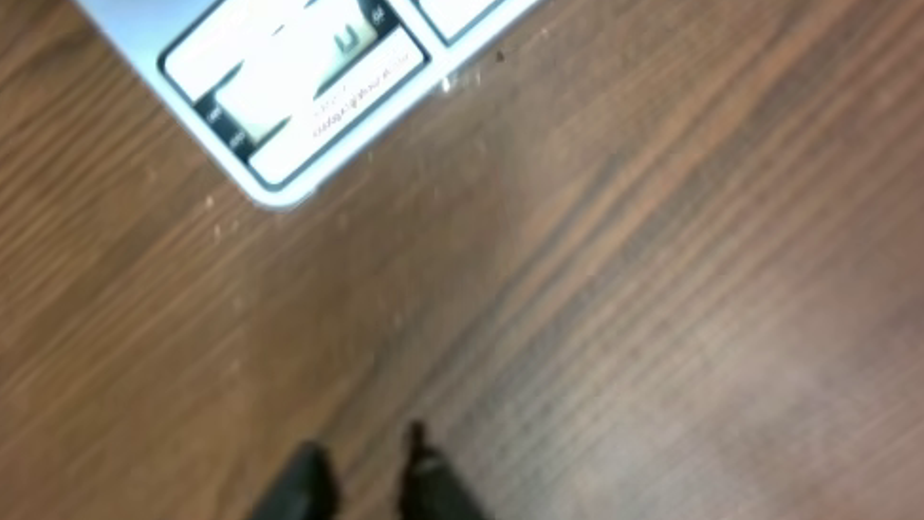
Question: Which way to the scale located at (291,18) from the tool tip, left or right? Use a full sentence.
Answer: To reach the scale, the hand has to go left.

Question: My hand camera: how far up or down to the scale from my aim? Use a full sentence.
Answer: Seen from the wrist camera, the scale sits off the gripper axis vertically, at 5.4 centimeters up.

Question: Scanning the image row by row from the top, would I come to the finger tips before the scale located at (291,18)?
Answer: No.

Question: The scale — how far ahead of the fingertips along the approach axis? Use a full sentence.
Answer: The forward offset of the scale from the gripper's fingertips along the gripper's pointing direction is 13.1 centimeters.

